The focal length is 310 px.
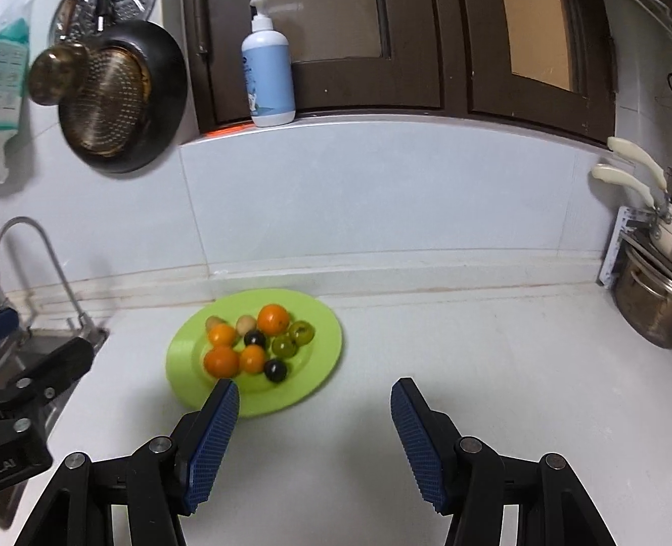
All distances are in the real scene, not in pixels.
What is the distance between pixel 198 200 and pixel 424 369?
36.3 cm

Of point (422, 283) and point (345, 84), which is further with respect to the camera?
point (422, 283)

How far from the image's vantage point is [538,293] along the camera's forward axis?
441 mm

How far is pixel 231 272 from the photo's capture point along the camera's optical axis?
1.488ft

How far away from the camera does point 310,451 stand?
0.250 m

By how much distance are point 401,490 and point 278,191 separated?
1.199 feet

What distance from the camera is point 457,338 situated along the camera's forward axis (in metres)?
0.371

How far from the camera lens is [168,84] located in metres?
0.285

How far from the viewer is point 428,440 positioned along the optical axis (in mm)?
77

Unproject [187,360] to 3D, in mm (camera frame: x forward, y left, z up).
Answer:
(337, 180, -104)

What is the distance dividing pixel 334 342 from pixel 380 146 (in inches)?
9.66

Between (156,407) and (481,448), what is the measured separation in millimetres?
343

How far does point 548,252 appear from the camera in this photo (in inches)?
17.46

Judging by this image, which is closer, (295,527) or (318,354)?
(295,527)

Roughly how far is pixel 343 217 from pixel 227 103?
0.241 metres

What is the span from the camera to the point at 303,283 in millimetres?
451

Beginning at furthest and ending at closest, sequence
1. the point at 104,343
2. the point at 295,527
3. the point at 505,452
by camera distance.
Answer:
1. the point at 104,343
2. the point at 505,452
3. the point at 295,527

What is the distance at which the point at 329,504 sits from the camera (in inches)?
8.01

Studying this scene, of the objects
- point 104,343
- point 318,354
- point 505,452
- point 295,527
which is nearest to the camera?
point 295,527

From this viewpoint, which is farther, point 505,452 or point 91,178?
point 91,178

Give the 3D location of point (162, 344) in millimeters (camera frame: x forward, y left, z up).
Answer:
(383, 244, -97)

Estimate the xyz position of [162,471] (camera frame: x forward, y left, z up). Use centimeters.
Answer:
(5.8, 4.4, -5.0)

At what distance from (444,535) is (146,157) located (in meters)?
0.526
